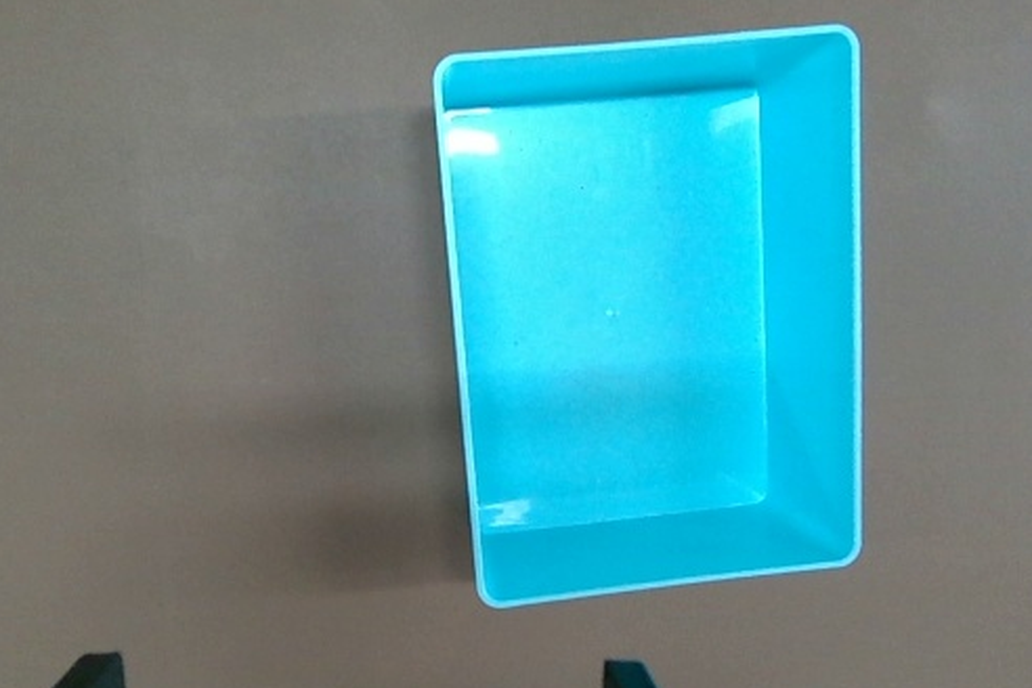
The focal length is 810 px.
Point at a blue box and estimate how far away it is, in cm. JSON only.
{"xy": [655, 198], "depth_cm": 56.1}
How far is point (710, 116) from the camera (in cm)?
55.6
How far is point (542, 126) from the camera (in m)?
0.550
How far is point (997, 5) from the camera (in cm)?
55.9
